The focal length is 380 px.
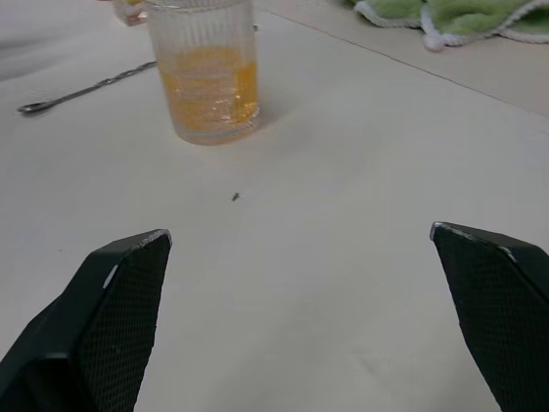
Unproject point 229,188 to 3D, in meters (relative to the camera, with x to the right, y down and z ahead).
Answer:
(-0.028, -0.011, 0.237)

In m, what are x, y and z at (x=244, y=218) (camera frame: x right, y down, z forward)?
(-0.018, 0.007, 0.217)

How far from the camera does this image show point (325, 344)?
163 millimetres

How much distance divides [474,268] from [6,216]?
241mm

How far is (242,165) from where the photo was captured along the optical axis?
253 millimetres

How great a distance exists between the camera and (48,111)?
0.992 feet

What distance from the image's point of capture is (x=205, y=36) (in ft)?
0.734

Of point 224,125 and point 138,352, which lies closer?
point 138,352

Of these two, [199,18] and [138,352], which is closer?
[138,352]

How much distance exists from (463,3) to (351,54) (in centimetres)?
11.8

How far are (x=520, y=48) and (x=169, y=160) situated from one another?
0.345m

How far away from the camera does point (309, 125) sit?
286 mm

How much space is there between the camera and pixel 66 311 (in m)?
0.060

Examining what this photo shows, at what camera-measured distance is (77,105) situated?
0.309m

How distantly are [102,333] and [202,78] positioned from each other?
0.208 meters

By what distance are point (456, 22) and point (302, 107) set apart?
19.6 cm

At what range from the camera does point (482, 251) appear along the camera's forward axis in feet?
0.265

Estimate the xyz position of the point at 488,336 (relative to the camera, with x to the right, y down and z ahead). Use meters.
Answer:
(0.044, 0.027, 0.079)

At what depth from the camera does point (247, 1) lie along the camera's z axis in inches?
8.93

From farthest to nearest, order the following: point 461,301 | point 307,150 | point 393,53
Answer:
point 393,53 → point 307,150 → point 461,301

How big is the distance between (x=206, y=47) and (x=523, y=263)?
208mm

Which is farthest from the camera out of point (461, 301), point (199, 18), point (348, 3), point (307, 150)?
point (348, 3)

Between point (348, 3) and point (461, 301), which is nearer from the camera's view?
point (461, 301)
